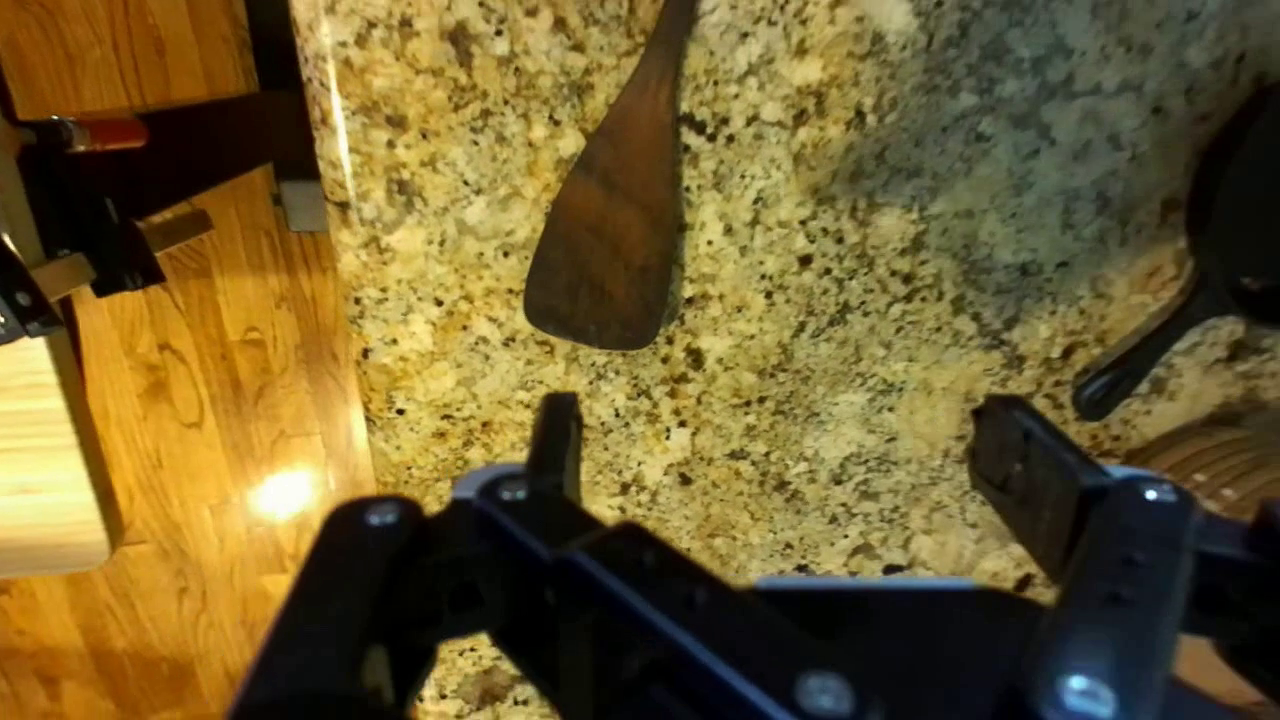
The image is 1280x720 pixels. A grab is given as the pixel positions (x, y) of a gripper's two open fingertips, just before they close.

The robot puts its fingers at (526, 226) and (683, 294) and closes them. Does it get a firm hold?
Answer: Yes

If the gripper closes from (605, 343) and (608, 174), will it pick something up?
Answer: No

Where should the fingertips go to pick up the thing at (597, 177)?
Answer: [[527, 224], [680, 297]]

